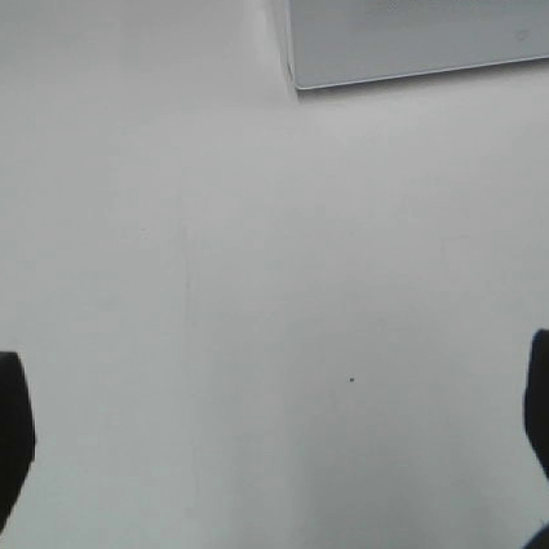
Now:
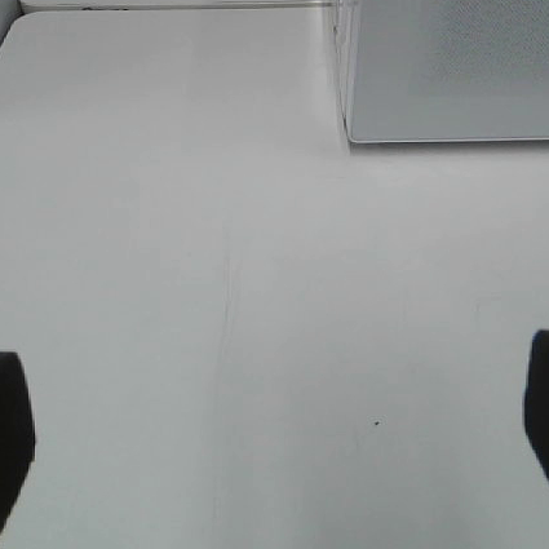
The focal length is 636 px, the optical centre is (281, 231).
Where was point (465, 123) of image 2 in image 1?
[412, 55]
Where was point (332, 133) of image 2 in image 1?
[277, 81]
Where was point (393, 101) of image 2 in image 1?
[335, 40]
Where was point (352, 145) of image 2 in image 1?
[298, 92]
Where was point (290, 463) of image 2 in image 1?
[265, 430]
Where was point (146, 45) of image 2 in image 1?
[70, 5]
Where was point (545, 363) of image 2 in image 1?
on the gripper
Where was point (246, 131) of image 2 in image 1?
[186, 88]
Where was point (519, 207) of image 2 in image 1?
[475, 137]
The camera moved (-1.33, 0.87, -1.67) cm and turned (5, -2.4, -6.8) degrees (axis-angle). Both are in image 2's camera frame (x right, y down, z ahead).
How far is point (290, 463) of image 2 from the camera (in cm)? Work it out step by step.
In image 1: (265, 430)
Lens distortion: small
With the camera's turn undone = (265, 430) rotated by (-5, 2.4, 6.8) degrees = (264, 491)
Shift in y = 491 - 463 = 28 px
Pixels from centre = 491 - 231 = 260 px
Depth = (focal length × move down - pixels from centre × move ahead) / shift = (636 × 0.87 - 260 × (-1.67)) / 28 = (553.32 - (-434.2)) / 28 = 987.52 / 28 = 35.3 cm
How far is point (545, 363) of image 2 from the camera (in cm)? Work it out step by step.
In image 1: it moves with the camera, so can't triangulate
Depth ≈ 11.4 cm
